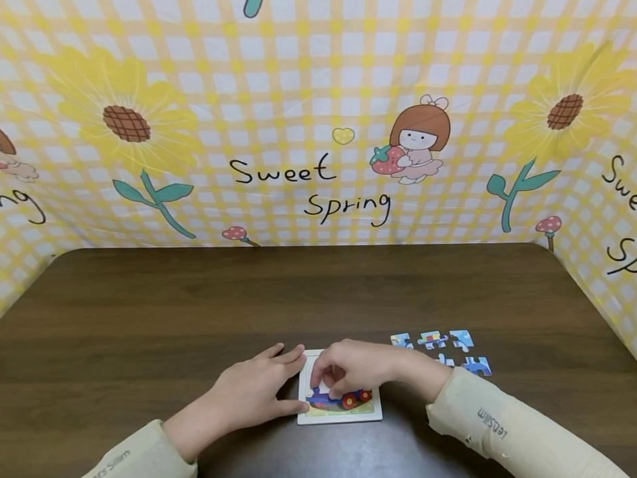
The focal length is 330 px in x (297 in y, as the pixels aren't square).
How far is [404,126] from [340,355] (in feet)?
1.210

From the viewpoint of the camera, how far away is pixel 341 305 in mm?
554

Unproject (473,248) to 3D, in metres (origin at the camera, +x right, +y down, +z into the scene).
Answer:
(0.320, 0.022, 0.653)

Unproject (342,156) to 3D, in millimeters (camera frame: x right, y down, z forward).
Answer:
(38, -142, 507)

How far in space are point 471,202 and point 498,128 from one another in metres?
0.159

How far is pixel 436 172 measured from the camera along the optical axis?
0.538 metres

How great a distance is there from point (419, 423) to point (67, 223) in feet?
2.330

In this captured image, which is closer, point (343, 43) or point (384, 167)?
point (343, 43)

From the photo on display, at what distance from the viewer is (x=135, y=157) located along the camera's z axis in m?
0.509

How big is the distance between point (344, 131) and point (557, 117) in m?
0.326

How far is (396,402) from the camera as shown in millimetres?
434

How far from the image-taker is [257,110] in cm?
44.5

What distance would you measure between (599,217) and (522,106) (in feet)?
0.831

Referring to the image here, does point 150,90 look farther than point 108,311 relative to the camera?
No

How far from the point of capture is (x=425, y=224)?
631 mm

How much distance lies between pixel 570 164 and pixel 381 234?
0.362 m

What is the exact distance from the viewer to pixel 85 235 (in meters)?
0.678

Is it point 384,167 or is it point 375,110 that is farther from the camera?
point 384,167

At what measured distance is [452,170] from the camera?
0.535m

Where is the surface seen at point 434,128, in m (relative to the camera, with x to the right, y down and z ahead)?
(0.173, -0.184, 0.480)

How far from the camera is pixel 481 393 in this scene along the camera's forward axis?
318 millimetres
